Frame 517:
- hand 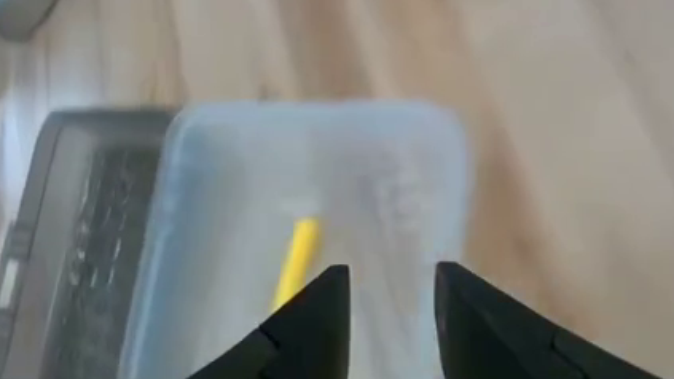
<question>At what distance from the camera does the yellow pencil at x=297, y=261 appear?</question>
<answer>216 mm</answer>
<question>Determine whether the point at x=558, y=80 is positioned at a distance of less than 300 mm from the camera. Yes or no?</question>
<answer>Yes</answer>
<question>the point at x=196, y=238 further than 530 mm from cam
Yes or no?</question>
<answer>No</answer>
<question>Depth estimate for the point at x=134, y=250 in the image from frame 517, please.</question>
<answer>287 mm</answer>
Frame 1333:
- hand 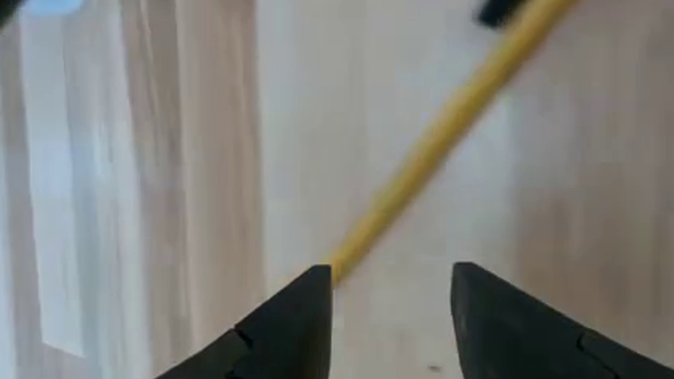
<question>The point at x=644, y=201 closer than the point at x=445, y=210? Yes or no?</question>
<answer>Yes</answer>
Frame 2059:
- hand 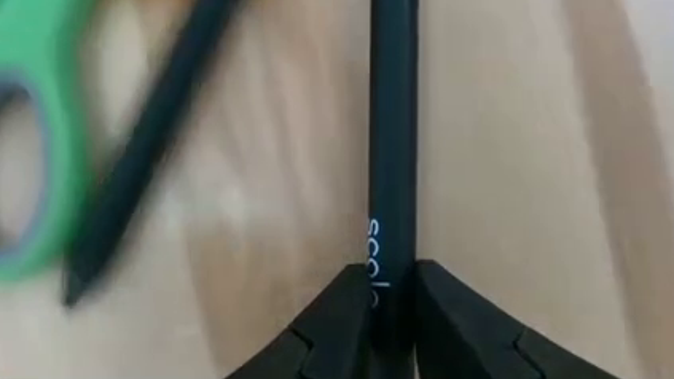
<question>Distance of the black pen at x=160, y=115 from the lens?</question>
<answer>108 mm</answer>
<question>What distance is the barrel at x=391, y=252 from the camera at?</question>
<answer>98 mm</answer>
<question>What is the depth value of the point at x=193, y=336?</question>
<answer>116 mm</answer>
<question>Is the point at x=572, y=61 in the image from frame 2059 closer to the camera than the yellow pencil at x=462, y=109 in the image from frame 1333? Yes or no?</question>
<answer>Yes</answer>
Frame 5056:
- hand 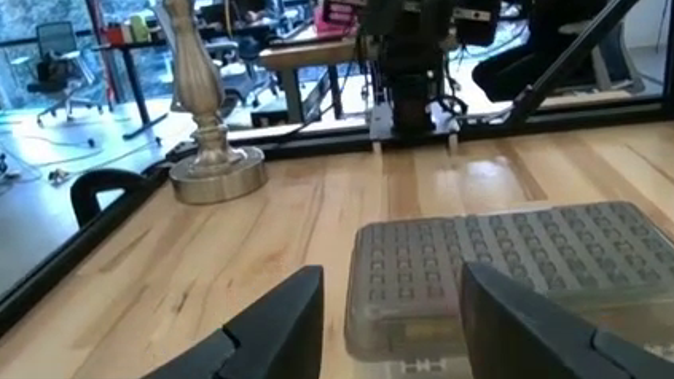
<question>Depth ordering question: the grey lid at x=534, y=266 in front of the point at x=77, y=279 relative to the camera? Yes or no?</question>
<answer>Yes</answer>
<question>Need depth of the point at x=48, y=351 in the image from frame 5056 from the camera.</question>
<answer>408 mm</answer>
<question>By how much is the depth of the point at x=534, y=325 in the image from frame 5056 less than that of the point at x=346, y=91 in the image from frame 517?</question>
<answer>160 mm</answer>
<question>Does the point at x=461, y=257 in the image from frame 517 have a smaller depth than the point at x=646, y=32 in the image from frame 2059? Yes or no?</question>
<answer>No</answer>
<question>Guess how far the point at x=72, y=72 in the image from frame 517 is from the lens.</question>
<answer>373 mm</answer>
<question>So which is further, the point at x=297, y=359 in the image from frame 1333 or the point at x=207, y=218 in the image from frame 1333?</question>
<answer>The point at x=207, y=218 in the image from frame 1333</answer>
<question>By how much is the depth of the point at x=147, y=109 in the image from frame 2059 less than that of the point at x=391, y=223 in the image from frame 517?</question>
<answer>94 mm</answer>
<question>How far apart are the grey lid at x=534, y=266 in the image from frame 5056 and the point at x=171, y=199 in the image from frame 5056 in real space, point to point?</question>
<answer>507 mm</answer>
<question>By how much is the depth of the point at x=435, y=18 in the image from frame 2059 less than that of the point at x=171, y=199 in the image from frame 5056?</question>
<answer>574 mm</answer>
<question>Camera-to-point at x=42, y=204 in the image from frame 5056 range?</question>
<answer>3155 mm</answer>
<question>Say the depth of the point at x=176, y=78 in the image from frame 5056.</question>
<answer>643 mm</answer>
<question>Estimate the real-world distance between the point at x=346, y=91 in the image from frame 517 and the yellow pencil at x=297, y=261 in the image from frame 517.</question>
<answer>79 mm</answer>
